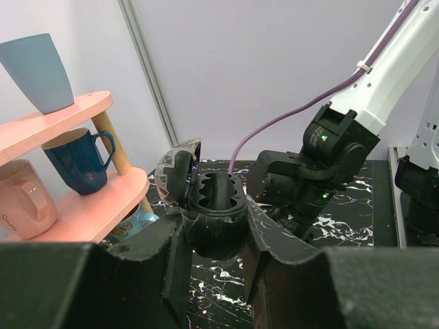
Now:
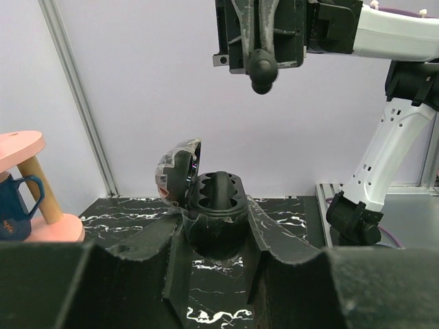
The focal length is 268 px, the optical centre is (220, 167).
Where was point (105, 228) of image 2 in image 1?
hidden
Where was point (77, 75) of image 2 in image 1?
[143, 40]
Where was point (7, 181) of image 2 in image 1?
[86, 136]
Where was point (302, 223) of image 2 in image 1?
[367, 187]
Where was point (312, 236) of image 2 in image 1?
[378, 201]
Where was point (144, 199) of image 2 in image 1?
[205, 161]
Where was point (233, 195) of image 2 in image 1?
on the gripper
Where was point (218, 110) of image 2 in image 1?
[279, 67]
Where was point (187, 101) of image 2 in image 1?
[247, 59]
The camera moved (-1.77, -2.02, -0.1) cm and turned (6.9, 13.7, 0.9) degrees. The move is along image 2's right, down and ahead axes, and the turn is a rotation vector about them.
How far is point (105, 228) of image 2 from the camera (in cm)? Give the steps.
In image 1: hidden, so can't triangulate
Depth ~ 78.2 cm
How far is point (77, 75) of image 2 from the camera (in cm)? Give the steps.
In image 1: (143, 40)
Lens distortion: small
With the camera's turn undone = (143, 40) rotated by (-6.9, -13.7, -0.9) degrees = (71, 69)
Disparity in x = 71 - 77 = -6 px, too small to triangulate
Depth ~ 83.0 cm
